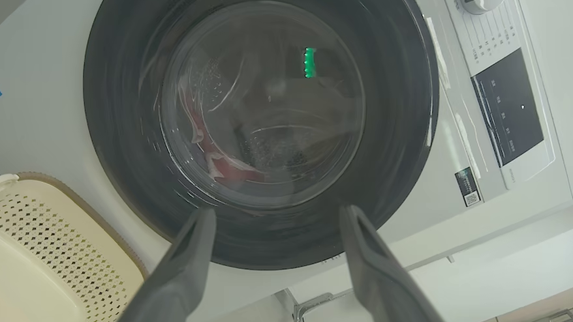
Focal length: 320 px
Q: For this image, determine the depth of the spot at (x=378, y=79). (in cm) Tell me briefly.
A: Roughly 40.2 cm.
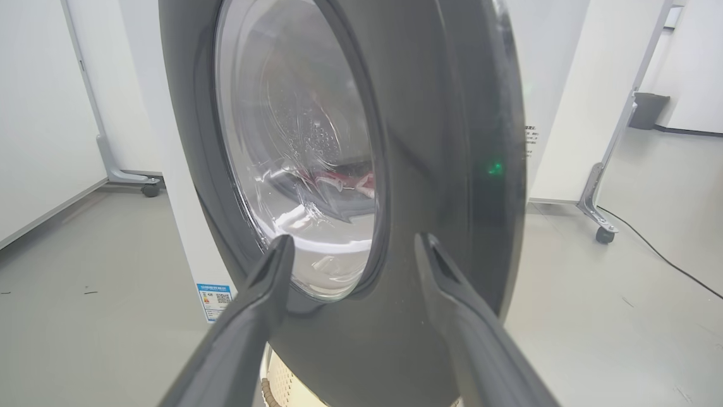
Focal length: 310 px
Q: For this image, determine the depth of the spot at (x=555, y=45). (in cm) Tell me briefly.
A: Roughly 34.8 cm.
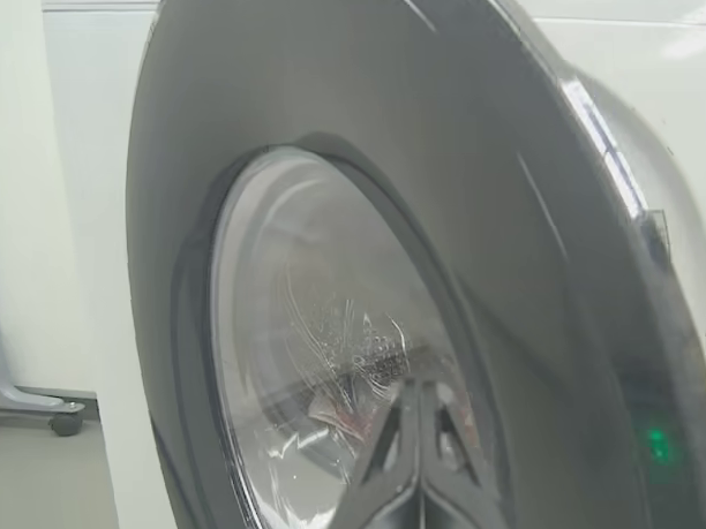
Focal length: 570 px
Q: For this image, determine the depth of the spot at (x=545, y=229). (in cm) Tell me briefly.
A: Roughly 9.6 cm.
